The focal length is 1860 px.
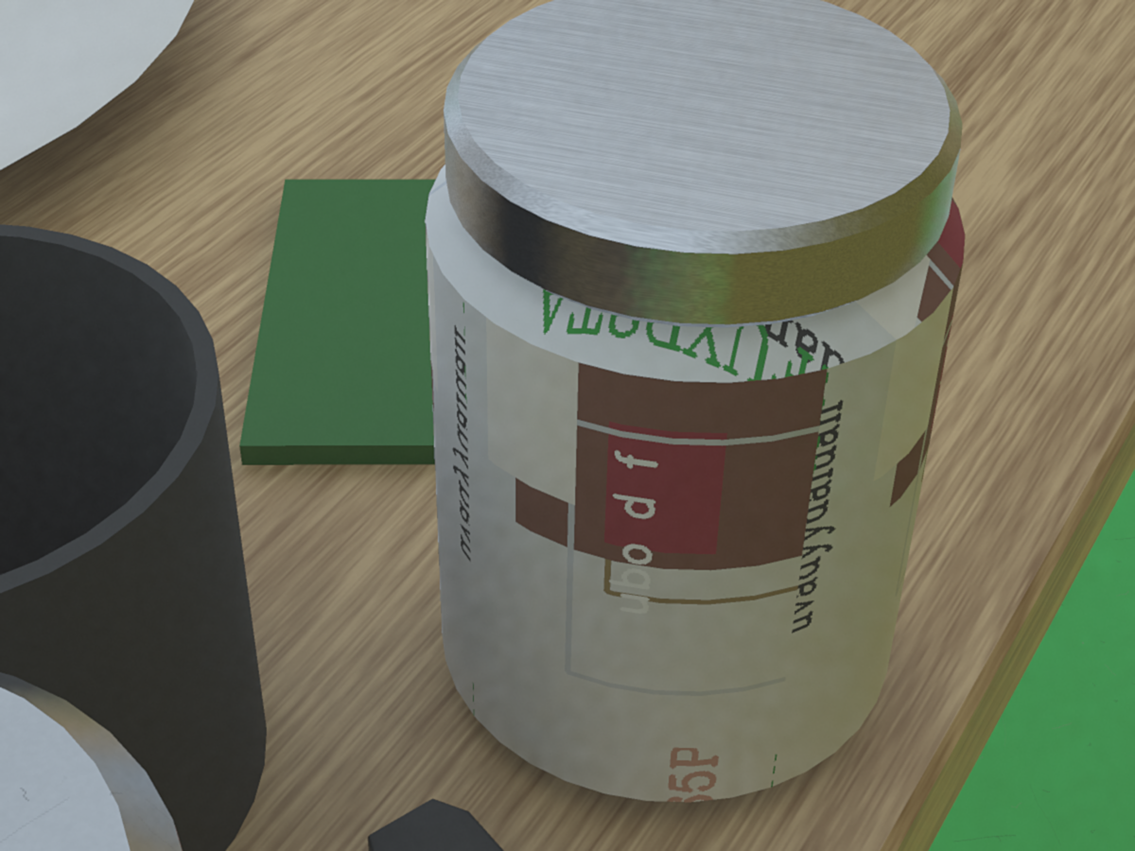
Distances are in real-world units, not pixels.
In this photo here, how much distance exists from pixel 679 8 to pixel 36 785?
0.166m

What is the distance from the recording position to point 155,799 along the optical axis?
154 millimetres

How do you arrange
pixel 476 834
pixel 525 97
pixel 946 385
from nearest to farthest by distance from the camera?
pixel 525 97 → pixel 476 834 → pixel 946 385

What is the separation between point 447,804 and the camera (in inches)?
11.55

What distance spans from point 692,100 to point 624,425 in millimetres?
46

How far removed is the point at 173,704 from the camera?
10.41 inches

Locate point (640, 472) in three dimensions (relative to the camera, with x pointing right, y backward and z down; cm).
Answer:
(1.0, -25.2, 0.6)

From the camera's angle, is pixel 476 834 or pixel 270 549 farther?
pixel 270 549

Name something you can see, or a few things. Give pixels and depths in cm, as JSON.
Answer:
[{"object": "jar", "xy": [685, 380], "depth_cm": 24.0}]

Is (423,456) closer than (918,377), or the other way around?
(918,377)

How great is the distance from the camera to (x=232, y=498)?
10.80 inches

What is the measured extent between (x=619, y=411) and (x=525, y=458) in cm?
2.0

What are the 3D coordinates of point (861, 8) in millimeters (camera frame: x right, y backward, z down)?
(81, -513, -115)

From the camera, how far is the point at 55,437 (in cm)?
31.5

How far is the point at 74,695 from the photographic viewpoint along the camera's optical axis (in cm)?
24.7

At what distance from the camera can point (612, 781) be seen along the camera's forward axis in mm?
294

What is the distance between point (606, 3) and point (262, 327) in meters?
0.140

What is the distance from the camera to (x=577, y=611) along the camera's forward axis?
27.3 centimetres
